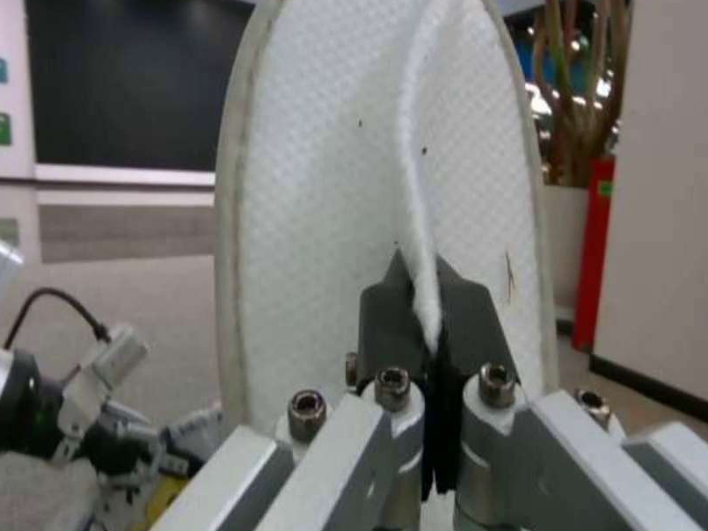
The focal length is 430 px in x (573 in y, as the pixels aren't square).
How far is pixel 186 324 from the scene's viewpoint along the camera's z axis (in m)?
1.693

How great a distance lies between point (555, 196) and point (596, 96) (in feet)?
1.316

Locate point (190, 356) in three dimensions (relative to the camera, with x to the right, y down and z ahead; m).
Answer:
(-0.554, 0.233, 1.450)

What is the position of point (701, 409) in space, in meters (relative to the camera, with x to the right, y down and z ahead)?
(0.968, 0.301, 1.098)

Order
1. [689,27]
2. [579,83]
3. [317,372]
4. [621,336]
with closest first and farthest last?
1. [317,372]
2. [689,27]
3. [621,336]
4. [579,83]

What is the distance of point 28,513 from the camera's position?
822 mm

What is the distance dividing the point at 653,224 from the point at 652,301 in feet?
0.592

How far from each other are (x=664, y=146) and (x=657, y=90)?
0.437 feet

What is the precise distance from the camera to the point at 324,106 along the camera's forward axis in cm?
16.9

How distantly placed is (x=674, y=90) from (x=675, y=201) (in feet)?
0.807

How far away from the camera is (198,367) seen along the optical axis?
137.0 centimetres

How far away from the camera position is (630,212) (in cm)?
129.8

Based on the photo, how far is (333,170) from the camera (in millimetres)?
165

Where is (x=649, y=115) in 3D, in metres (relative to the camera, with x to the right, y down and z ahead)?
(0.915, -0.349, 1.245)

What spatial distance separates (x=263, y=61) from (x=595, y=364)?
1501 millimetres

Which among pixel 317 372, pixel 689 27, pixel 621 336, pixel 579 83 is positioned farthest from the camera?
pixel 579 83

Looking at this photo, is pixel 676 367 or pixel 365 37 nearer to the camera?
pixel 365 37

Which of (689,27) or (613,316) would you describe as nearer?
(689,27)

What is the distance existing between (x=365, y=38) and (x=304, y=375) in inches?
4.14

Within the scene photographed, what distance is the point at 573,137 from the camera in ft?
5.799

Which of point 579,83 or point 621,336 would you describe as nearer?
point 621,336

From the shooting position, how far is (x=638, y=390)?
4.070 ft

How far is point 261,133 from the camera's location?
165mm
